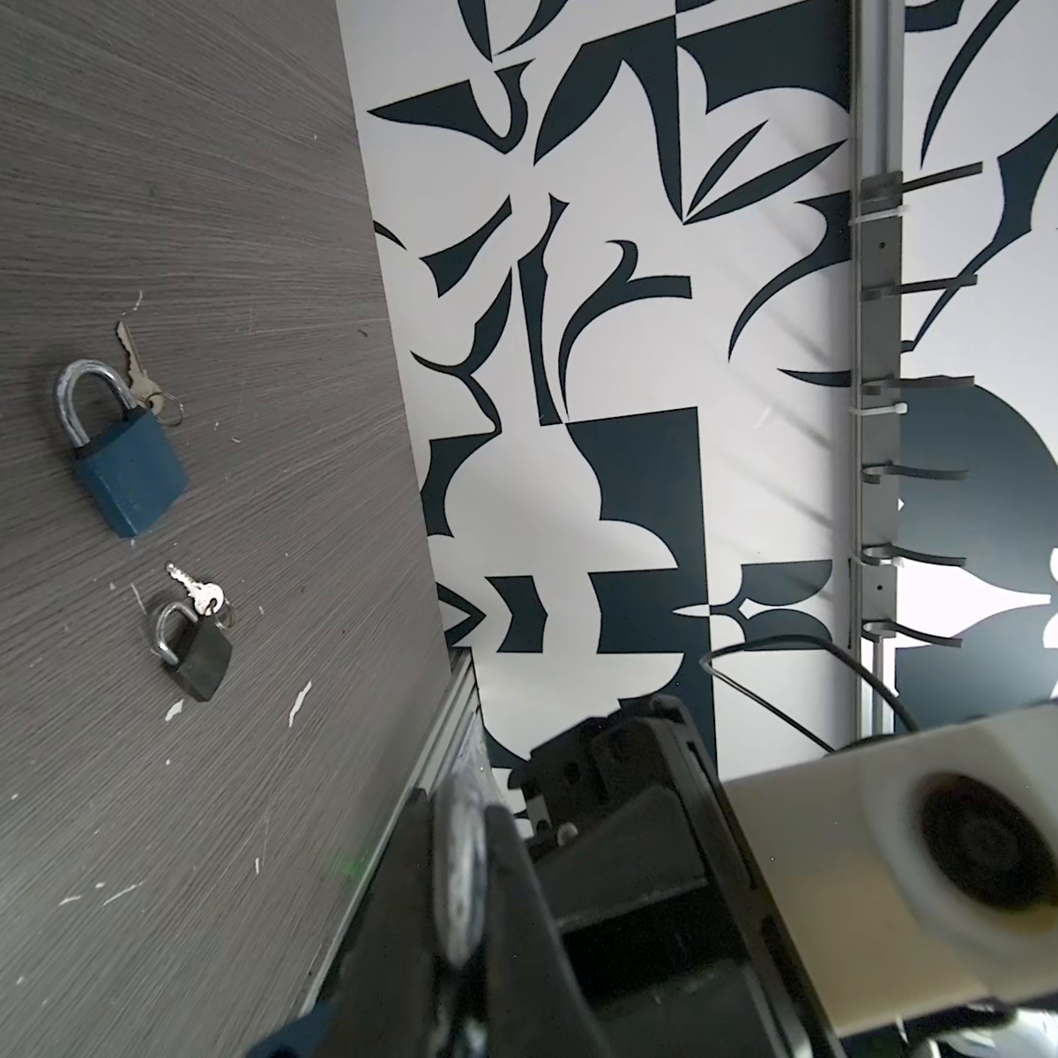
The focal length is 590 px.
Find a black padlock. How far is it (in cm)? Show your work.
Location: (191, 651)
Endpoints: (159, 612), (223, 677)
Apparent size = √((223 − 159)² + (677 − 612)²) = 91 px
True size ≈ 4.5 cm
Depth = focal length × true size ÷ apparent size = 590 × 4.5 ÷ 91 = 29.2 cm
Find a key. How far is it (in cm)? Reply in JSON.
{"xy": [203, 592], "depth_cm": 31.4}
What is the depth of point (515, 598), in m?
0.72
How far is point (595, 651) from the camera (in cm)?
70.8
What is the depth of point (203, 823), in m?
0.31
